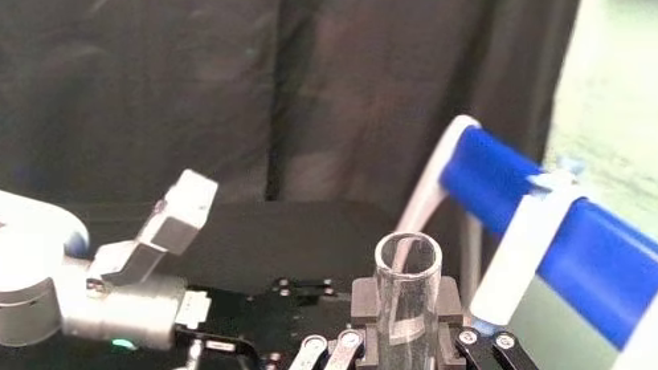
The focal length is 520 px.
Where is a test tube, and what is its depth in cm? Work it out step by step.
Pixel: (408, 257)
Edge pixels: (377, 316), (437, 316)
Size in pixels = 437 - 377 = 60 px
Real size ≈ 1.8 cm
Distance = focal length × real size / size in pixels = 520 × 1.8 / 60 = 15.6 cm
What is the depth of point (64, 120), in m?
0.734
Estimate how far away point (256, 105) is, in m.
0.804
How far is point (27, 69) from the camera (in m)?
0.698
